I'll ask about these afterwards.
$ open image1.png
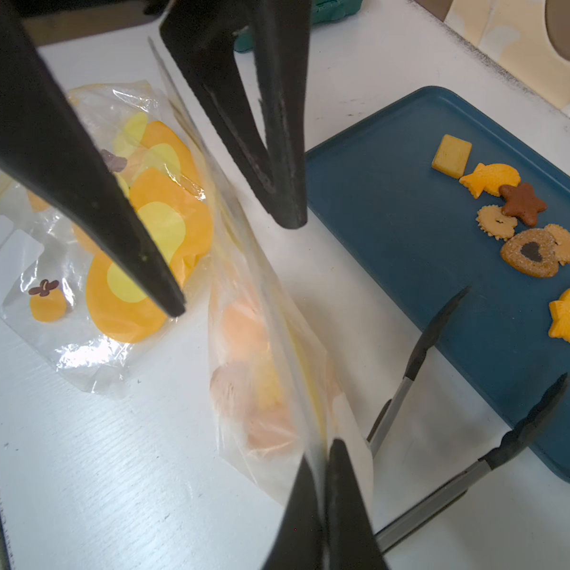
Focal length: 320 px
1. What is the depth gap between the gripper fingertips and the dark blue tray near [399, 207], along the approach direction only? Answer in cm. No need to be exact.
28 centimetres
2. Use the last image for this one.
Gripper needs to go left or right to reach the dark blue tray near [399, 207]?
right
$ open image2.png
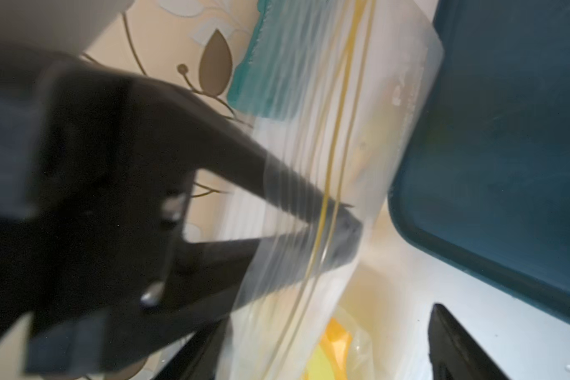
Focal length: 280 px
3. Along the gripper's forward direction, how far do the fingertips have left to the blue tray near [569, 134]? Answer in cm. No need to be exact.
7 centimetres
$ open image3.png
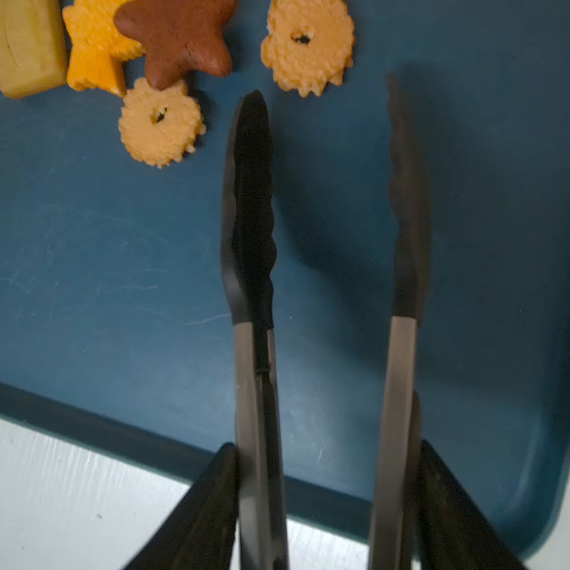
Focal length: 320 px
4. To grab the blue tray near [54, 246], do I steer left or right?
left
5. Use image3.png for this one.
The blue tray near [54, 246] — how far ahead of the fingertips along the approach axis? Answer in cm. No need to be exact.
9 centimetres
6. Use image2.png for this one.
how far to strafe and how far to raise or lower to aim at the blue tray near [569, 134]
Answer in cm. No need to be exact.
right: 12 centimetres; up: 4 centimetres
